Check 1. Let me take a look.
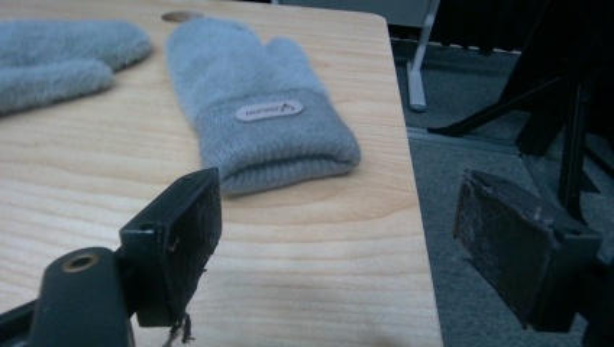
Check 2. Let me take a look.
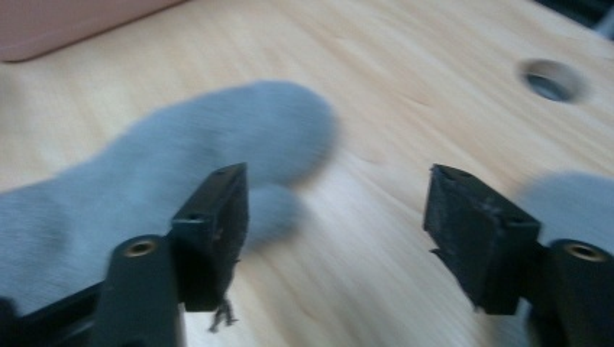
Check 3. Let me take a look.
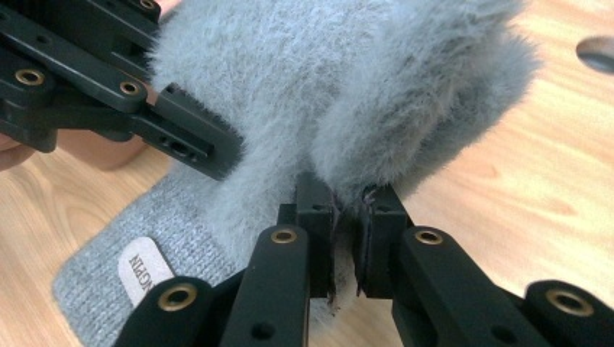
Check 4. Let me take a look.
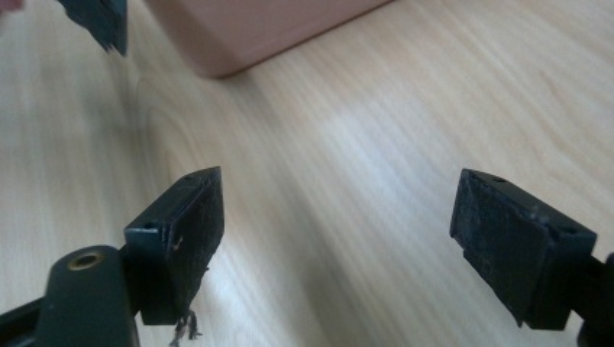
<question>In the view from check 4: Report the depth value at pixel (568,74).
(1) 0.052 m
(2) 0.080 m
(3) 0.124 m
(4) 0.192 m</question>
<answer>4</answer>
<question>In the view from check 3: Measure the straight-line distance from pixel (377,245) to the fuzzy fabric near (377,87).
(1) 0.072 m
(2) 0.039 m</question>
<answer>2</answer>
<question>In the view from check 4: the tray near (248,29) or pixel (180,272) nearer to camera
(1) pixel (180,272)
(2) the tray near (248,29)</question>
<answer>1</answer>
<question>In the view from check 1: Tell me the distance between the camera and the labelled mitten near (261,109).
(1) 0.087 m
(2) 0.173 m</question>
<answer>2</answer>
